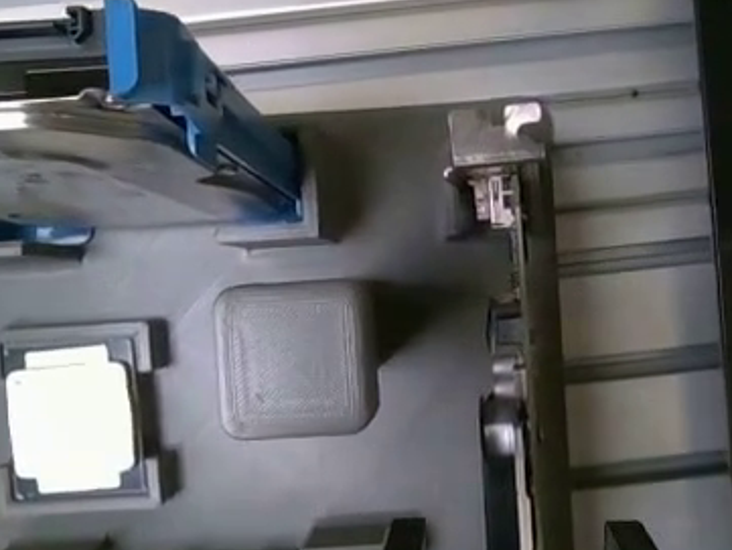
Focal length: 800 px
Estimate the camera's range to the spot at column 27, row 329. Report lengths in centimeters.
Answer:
The depth is 29.6 cm.
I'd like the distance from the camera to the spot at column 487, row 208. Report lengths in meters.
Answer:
About 0.222 m.
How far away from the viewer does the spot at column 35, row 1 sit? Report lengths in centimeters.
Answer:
It's roughly 31.1 cm from the lens.
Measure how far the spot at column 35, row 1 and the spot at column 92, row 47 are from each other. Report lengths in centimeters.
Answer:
Roughly 19.5 cm in a straight line.
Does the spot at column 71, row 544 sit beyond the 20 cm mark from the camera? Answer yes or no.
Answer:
Yes.
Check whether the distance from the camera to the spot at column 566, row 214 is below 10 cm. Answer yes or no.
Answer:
No.
